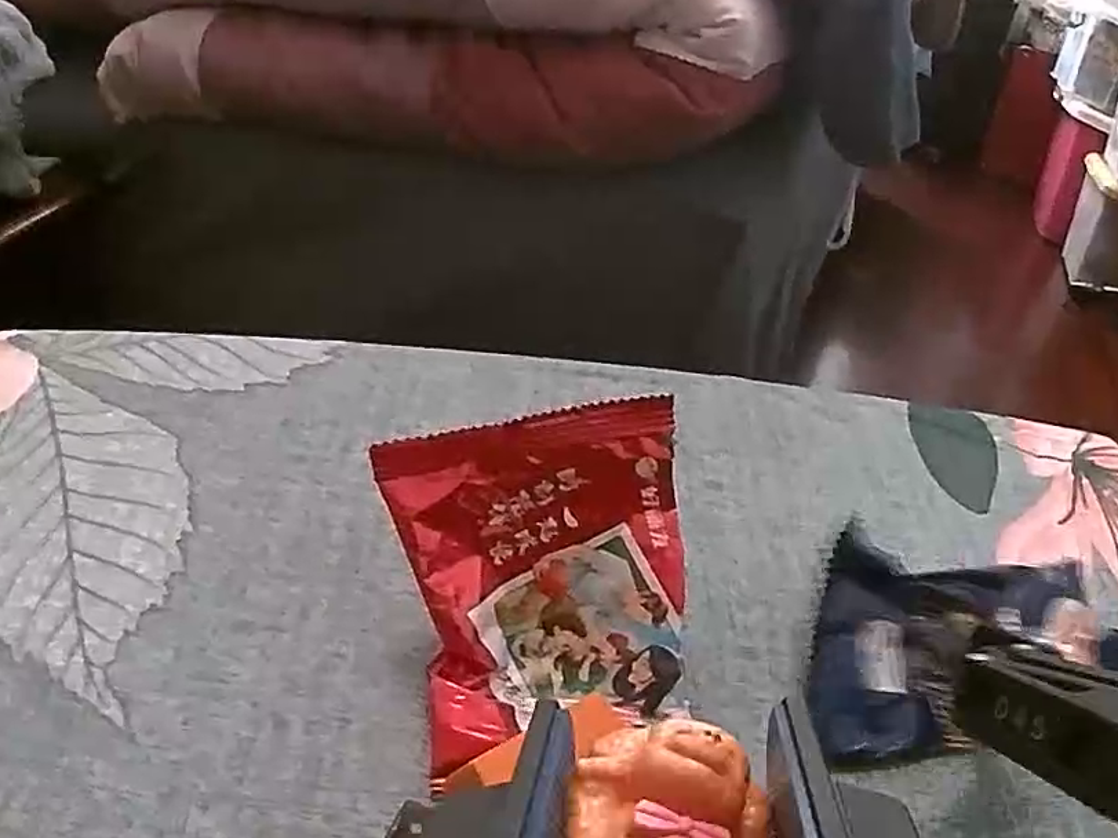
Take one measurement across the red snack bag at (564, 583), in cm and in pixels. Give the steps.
Real size ≈ 7.5 cm
Edges: (429, 610), (682, 560)
Apparent size = √((682 − 429)² + (610 − 560)²) = 258 px
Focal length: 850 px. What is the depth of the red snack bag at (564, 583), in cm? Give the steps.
Depth = focal length × real size / apparent size = 850 × 7.5 / 258 = 24.7 cm
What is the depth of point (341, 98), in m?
0.51
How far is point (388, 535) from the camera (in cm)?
26.9
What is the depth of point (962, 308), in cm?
178.5
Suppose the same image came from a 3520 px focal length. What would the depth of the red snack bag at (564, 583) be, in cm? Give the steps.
Depth = focal length × real size / apparent size = 3520 × 7.5 / 258 = 102.3 cm
